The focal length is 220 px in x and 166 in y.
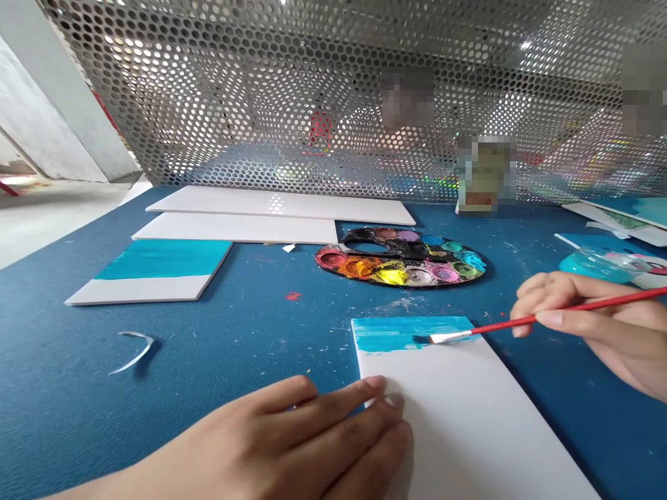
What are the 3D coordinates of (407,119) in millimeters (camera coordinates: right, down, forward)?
(468, -1082, 1383)

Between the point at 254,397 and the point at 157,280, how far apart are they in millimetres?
181

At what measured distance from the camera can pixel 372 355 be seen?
16.5 cm

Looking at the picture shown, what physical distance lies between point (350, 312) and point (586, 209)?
65.8 cm

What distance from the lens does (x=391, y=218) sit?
1.241ft

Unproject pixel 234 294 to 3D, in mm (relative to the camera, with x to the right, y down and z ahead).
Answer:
(-91, 55, 220)

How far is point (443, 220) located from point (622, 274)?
0.792ft

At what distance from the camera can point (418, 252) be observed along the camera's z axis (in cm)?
29.4

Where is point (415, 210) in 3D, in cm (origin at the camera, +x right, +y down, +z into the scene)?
(16.6, -10.4, 43.7)

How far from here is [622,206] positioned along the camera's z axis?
46.5 centimetres

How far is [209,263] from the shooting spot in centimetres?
25.1

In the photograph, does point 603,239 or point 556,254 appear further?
point 603,239

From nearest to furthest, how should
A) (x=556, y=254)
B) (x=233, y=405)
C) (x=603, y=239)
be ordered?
(x=233, y=405), (x=556, y=254), (x=603, y=239)

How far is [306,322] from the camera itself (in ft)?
0.639

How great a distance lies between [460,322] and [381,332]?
77 millimetres

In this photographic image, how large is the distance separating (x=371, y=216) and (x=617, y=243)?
0.455 meters

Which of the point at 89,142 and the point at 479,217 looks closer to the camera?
the point at 479,217

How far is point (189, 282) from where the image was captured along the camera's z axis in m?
0.225

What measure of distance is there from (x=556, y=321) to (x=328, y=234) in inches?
10.08

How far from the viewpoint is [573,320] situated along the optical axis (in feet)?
0.385

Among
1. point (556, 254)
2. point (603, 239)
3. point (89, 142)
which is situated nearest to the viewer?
point (556, 254)

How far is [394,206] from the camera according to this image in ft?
1.388
